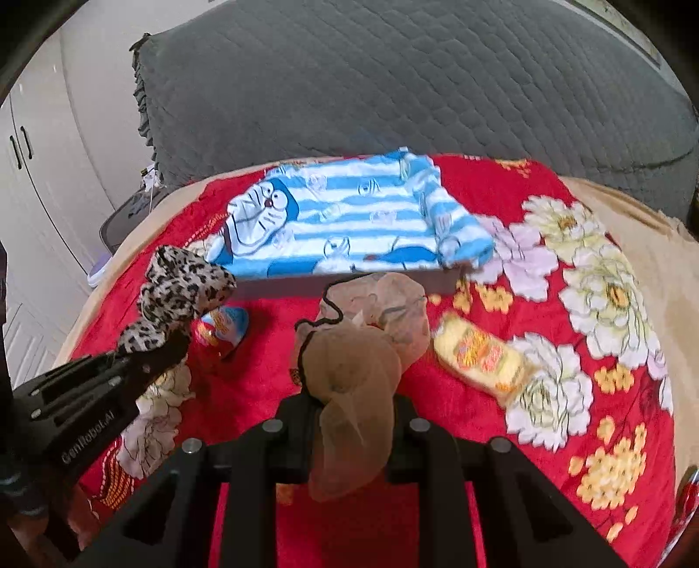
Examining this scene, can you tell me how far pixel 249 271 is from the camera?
0.896 ft

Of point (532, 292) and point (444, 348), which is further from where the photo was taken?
point (532, 292)

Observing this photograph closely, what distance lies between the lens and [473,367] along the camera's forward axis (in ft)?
0.59

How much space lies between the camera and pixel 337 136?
22.05 inches

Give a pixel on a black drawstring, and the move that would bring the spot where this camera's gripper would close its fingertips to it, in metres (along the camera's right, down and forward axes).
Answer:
[303, 362], offset (-0.017, -0.016, -0.037)

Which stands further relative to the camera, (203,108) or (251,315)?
(203,108)

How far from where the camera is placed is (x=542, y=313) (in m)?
0.22

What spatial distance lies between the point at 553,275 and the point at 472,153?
0.44 m

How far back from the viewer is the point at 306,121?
0.54 metres

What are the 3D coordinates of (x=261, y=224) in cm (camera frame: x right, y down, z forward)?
(-13.6, -12.8, 39.6)

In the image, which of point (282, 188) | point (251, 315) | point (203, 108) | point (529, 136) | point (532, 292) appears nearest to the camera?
point (532, 292)

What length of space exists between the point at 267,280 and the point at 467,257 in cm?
20.0

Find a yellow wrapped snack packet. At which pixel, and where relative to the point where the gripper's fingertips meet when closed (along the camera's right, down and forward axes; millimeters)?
(481,354), offset (100, 0, 54)

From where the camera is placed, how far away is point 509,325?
0.703 feet

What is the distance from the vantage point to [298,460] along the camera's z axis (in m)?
0.07

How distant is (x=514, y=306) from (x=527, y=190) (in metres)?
0.27

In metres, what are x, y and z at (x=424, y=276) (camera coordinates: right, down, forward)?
(0.075, -0.028, 0.253)

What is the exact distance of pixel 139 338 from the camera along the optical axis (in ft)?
0.36

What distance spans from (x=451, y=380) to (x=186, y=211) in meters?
0.59
